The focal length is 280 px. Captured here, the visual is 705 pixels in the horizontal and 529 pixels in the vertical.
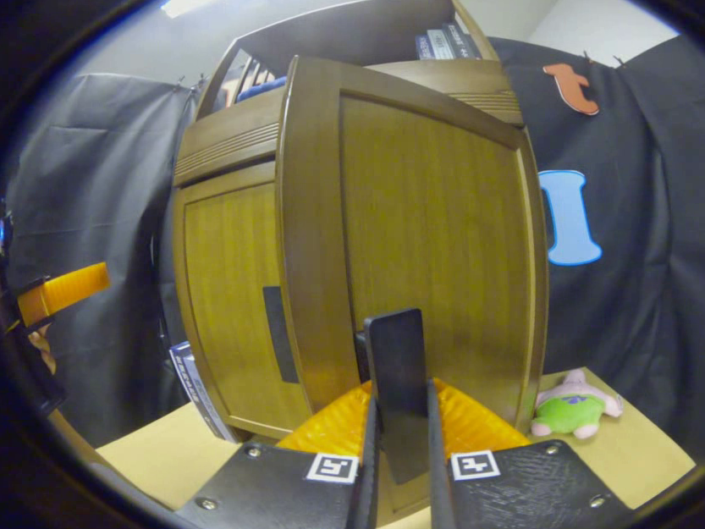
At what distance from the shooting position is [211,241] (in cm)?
38.5

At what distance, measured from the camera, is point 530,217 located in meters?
0.253

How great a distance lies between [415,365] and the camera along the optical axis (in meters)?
0.125

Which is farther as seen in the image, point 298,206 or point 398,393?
point 298,206

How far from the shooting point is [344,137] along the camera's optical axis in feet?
0.505

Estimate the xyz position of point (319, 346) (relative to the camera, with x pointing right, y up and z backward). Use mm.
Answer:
(-20, -53, -149)

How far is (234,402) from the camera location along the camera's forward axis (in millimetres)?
415

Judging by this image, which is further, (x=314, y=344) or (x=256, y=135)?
(x=256, y=135)

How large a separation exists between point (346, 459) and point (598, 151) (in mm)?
997

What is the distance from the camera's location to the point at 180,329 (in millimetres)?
817

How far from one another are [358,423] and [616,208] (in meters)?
0.908

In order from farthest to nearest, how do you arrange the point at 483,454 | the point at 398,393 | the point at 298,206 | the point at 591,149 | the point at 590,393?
the point at 591,149 → the point at 590,393 → the point at 298,206 → the point at 398,393 → the point at 483,454

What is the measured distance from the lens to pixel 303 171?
144mm

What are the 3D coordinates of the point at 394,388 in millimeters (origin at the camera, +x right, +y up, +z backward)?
(18, -67, -117)

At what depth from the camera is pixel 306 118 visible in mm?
142

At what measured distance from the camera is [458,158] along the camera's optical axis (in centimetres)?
20.3

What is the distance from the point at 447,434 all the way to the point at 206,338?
0.440 m

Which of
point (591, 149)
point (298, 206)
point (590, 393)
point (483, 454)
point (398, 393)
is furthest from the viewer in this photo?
point (591, 149)

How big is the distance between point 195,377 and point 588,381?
0.933 m

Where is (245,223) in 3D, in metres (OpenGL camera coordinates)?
(-0.156, 0.065, -0.365)

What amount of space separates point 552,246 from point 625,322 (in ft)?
1.340

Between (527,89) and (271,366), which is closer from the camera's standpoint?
(271,366)

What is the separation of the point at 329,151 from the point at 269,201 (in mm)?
227
